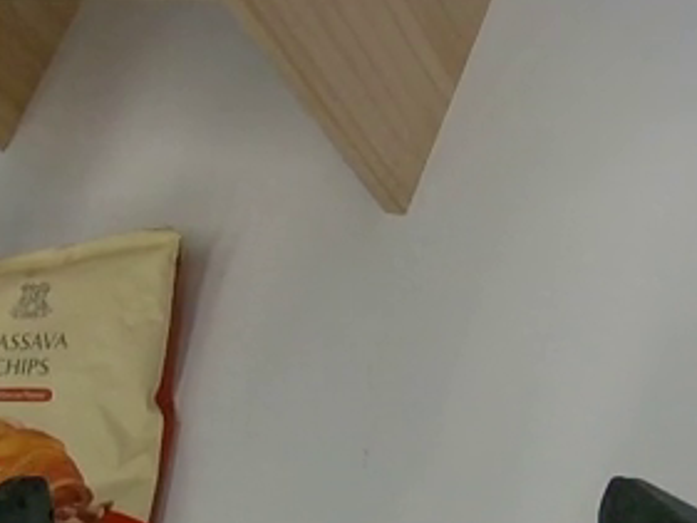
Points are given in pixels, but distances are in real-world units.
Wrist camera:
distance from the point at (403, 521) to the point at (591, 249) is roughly 7.2 inches
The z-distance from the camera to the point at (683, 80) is 22.5 inches.
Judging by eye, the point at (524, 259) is 22.1 inches from the camera.
